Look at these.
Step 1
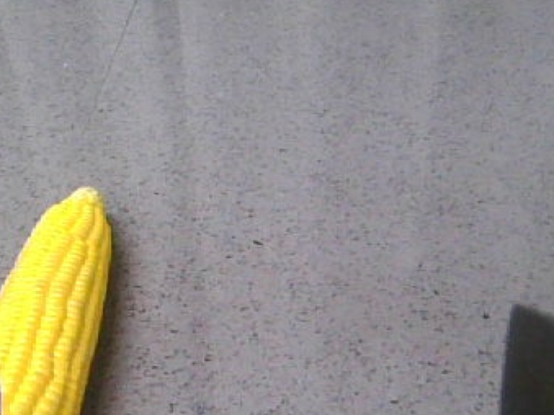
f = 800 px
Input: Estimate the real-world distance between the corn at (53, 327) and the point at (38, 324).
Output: About 0.7 cm.
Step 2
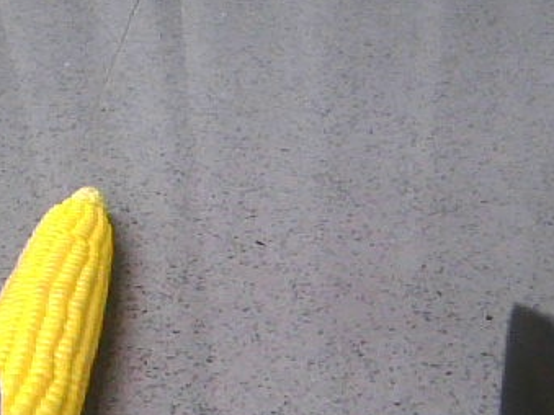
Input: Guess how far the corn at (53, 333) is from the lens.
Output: Looks like 33.0 cm.
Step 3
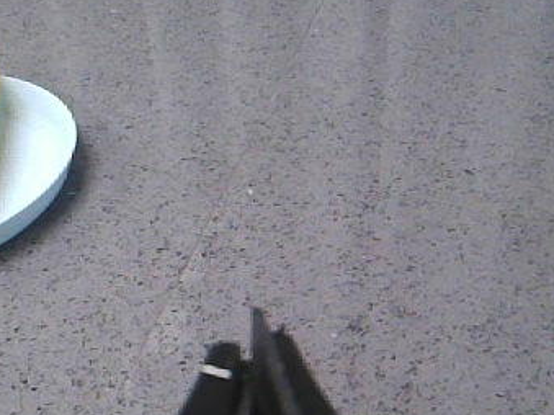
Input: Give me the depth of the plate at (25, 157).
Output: 44.4 cm from the camera.
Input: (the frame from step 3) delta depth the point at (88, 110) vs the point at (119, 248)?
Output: About 10.7 cm.
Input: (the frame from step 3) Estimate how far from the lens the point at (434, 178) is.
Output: 43.3 cm.
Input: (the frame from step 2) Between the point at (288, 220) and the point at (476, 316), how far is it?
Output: About 11.9 cm.
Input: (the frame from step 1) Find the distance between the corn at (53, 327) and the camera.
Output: 33.4 cm, roughly.
